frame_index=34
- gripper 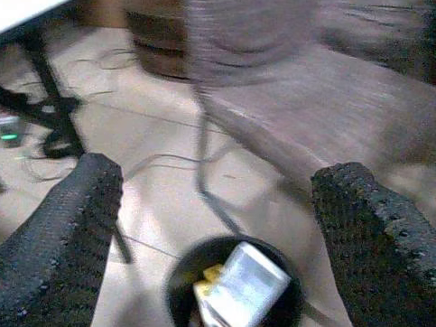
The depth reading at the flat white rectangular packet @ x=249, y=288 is 668mm.
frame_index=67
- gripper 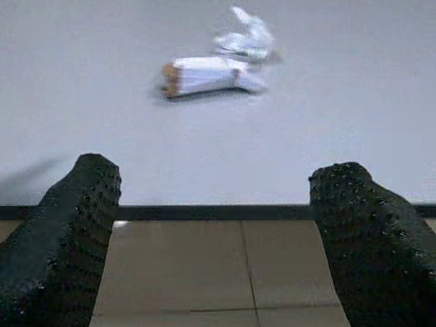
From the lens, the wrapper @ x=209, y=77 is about 328mm away.
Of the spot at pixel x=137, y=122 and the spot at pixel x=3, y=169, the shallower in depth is the spot at pixel x=3, y=169.
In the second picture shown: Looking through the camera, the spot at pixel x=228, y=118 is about 313mm away.
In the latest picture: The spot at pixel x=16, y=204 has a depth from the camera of 230mm.
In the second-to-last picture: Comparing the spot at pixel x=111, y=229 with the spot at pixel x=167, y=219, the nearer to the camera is the spot at pixel x=111, y=229.
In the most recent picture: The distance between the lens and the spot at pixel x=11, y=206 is 229mm.
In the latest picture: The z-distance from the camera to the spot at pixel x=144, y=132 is 293mm.
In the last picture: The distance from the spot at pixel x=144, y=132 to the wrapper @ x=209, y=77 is 82mm.
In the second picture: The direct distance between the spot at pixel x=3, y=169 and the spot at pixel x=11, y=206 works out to 40mm.
